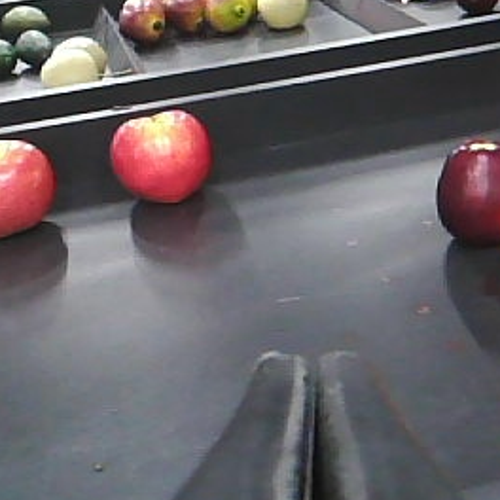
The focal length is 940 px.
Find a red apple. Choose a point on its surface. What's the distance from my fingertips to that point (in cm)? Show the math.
Where the fingertips would meet: at (308, 427), depth ≈ 12.0 cm
Red apple: at (0, 186), depth ≈ 87.5 cm
Ahead = object depth - fingertip depth = 87.5 - 12.0 = 75.5 cm
Right of the fingertips ≈ -28.5 cm
Down from the fingertips ≈ -3.7 cm
Distance = sqrt(ahead^2 + right^2 + down^2) = sqrt(75.5^2 + (-28.5)^2 + (-3.7)^2) = 80.8 cm
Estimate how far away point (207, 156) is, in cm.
94.9
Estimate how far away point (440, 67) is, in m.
1.076
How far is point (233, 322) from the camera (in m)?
0.703
